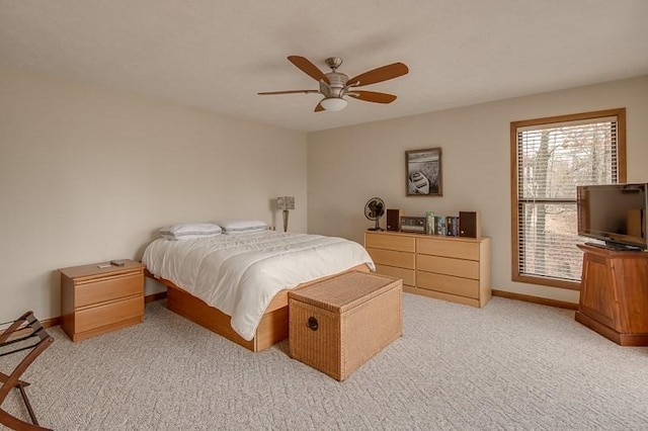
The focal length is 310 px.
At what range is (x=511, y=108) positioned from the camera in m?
3.79

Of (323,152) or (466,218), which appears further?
(323,152)

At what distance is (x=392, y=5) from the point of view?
1.97m

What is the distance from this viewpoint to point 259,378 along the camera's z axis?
2.19 m

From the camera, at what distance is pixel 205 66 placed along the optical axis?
2.88 metres

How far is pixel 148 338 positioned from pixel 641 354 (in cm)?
412

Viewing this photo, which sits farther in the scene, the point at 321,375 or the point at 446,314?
the point at 446,314

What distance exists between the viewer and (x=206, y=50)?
2561mm

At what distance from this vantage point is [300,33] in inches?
90.4

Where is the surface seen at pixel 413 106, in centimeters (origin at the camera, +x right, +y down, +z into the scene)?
(119, -144, 417)

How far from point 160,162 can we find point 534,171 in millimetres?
4554

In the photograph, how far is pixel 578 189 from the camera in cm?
325

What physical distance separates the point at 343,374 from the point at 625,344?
2.43 m

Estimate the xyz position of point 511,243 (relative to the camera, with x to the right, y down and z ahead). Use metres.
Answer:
(2.31, 0.34, 3.87)

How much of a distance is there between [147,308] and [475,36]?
13.7 feet

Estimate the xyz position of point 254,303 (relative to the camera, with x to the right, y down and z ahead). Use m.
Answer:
(-0.52, 0.65, 2.33)

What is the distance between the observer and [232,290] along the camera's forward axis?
2.50m

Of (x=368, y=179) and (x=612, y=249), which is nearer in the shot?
(x=612, y=249)

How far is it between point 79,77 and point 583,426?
15.9 feet

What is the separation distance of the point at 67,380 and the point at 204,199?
260 centimetres

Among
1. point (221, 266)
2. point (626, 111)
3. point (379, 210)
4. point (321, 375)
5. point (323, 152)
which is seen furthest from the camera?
point (323, 152)

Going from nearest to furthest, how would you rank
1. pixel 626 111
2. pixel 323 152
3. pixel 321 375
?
pixel 321 375
pixel 626 111
pixel 323 152

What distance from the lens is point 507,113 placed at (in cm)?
382
